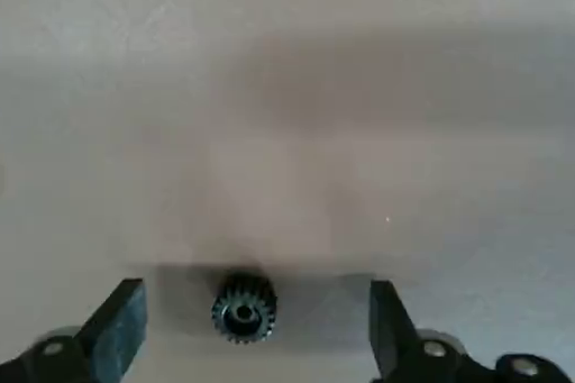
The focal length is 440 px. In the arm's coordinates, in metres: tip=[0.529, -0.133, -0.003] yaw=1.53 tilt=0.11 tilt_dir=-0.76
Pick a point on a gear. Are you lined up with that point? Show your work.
Gear: at (244, 307)
Going straight down, the gripper lands at: (259, 291)
Offset right in the image: about -0.005 m
Offset up in the image: about -0.003 m
Image right, in the arm's axes = (cos(yaw), sin(yaw)) = (cos(1.53), sin(1.53)) = (0.041, 0.999)
Image up, in the arm's axes = (-sin(yaw), cos(yaw)) = (-0.999, 0.041)
Move = offset right * image right + offset up * image up = -0.005 * (0.041, 0.999) + (-0.003) * (-0.999, 0.041) = (0.003, -0.005) m
Target = tip + move = (0.529, -0.133) + (0.003, -0.005) = (0.532, -0.138) m
Distance to move = sqrt(0.003^2 + (-0.005)^2) = 0.006 m
Lined up (within 0.02 m)? 0.006 < 0.02, so yes
